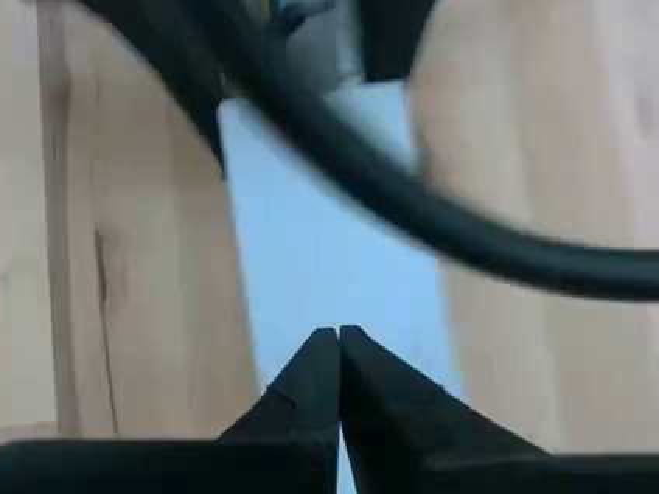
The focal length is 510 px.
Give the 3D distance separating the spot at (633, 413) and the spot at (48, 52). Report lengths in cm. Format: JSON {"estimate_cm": 24.6}
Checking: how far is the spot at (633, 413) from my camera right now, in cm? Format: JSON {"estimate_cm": 18.7}
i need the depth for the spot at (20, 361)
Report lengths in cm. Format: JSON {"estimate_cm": 15.3}
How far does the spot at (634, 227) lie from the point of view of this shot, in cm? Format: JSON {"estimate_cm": 20.2}
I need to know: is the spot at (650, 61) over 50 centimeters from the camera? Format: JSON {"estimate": false}
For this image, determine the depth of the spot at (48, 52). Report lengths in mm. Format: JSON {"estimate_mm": 173}
